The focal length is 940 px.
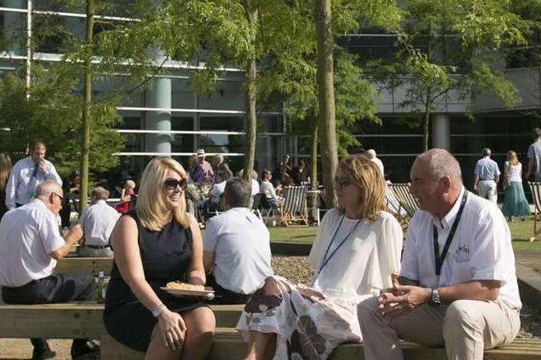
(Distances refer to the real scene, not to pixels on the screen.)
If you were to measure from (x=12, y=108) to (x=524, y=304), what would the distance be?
2219cm

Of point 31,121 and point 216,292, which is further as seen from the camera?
point 31,121

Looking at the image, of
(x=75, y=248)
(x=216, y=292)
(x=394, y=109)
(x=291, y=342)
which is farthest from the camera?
(x=394, y=109)

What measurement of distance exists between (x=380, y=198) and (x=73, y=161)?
24353 mm

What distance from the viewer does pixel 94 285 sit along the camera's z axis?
25.9 ft

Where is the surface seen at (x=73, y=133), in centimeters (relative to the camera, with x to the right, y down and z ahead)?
(-603, -144, 2893)

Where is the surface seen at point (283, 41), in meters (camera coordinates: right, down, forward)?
(0.25, -2.64, 17.94)

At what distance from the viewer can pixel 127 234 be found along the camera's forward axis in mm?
5403

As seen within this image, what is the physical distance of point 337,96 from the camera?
1240 inches

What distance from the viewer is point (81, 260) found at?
10.6 metres

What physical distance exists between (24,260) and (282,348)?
3087 mm

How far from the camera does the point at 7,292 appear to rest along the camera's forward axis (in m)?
7.47

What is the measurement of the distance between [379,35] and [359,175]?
119 feet

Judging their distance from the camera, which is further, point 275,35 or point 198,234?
point 275,35

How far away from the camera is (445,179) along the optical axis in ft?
15.6

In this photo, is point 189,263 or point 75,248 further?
point 75,248

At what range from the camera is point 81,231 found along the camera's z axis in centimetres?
832

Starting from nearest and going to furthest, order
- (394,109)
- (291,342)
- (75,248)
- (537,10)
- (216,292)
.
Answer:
(291,342) < (216,292) < (75,248) < (537,10) < (394,109)

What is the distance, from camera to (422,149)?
3978 cm

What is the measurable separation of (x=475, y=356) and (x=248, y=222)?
8.93 ft

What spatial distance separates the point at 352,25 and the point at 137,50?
423 centimetres

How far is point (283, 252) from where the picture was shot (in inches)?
608

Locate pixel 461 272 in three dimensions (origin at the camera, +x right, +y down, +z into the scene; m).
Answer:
(0.97, 0.47, 4.73)
